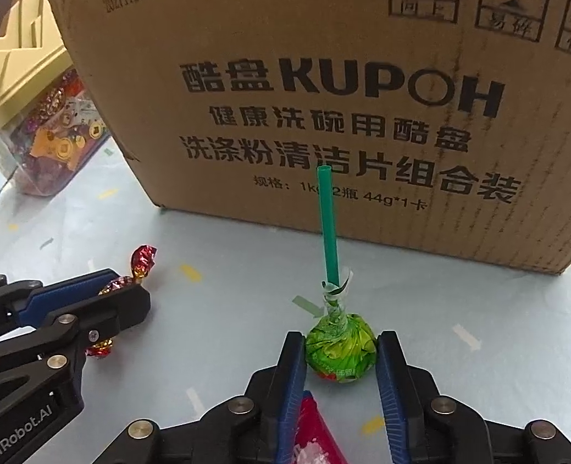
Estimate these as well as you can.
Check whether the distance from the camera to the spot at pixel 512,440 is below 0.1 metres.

Yes.

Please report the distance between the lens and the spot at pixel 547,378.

About 9.8 centimetres.

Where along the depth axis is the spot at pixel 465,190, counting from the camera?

About 10.6 centimetres.

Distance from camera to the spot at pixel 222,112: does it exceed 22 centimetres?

No.

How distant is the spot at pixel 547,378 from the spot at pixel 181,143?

About 18.6 centimetres.

